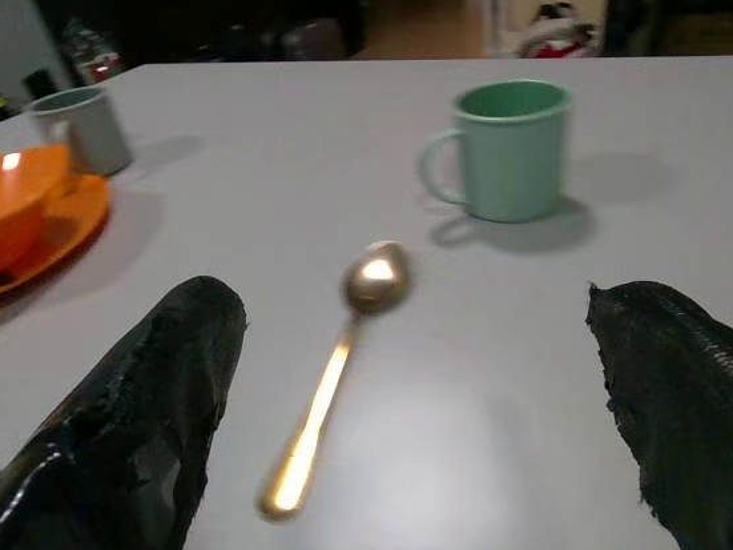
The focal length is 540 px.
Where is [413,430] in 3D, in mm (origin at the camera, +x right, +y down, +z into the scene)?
(22, 74, 258)

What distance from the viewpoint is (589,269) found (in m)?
0.33

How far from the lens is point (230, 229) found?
0.44m

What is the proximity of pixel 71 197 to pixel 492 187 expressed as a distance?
0.40m

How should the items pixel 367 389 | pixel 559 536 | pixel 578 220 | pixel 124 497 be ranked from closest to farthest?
pixel 124 497
pixel 559 536
pixel 367 389
pixel 578 220

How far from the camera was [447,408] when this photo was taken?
0.870 feet

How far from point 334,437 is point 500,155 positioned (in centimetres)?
21.2

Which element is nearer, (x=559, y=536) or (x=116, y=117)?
(x=559, y=536)

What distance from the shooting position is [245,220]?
45.0 centimetres

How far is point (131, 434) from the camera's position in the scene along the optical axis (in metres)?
0.06

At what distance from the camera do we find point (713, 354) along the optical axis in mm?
69

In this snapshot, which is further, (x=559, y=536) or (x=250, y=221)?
(x=250, y=221)

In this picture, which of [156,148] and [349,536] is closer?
[349,536]

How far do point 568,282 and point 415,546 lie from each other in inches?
7.19

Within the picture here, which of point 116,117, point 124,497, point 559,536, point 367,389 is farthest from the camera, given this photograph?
point 116,117

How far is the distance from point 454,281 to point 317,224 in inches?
5.21

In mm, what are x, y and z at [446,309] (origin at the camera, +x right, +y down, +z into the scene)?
(48, 21, 322)

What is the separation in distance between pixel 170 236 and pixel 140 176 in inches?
6.12

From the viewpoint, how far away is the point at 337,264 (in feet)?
1.23

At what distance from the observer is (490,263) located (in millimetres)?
352

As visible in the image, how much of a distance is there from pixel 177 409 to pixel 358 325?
249 mm

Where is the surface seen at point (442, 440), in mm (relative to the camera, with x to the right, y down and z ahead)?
(35, 76, 251)

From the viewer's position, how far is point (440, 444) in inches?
9.83
